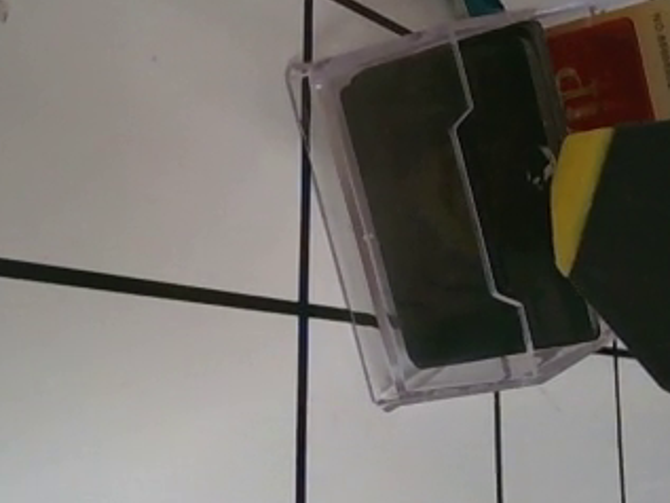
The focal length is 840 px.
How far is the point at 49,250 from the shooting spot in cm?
17.9

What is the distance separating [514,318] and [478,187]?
1.46 inches

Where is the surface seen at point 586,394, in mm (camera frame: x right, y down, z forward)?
(104, 59, 355)

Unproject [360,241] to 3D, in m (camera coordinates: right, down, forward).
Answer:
(0.007, -0.003, 0.250)

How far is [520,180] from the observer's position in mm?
226

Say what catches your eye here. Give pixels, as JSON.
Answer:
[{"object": "clear card rack", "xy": [337, 216]}]

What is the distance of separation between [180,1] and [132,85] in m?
0.030

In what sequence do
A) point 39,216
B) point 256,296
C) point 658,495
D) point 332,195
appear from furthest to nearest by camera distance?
point 658,495 → point 332,195 → point 256,296 → point 39,216

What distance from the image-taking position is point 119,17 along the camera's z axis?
0.654ft

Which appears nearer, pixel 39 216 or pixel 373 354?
pixel 39 216

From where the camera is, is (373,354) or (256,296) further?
(373,354)

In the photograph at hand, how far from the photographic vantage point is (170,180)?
20.5 cm

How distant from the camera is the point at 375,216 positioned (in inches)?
9.56

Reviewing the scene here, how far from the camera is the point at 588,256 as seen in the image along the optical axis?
0.185m

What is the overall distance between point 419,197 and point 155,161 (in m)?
0.075

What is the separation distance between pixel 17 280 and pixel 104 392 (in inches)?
1.26

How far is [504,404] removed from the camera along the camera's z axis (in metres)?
0.306

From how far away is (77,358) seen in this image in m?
0.180
